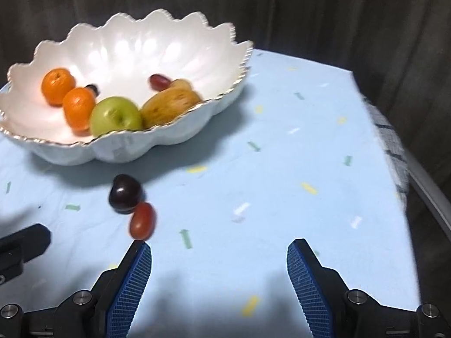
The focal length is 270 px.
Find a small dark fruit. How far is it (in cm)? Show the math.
Location: (126, 192)
Opposite edges: (110, 189), (142, 199)
Apparent size = √((142 - 110)² + (199 - 189)²) = 34 px
Actual size ≈ 2.5 cm
Distance from the camera = focal length · actual size / apparent size = 270 · 2.5 / 34 = 19.9 cm
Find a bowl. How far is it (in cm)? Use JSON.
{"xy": [116, 57], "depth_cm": 33.2}
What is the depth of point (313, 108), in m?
0.292
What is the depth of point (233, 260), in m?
0.176
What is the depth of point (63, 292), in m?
0.151
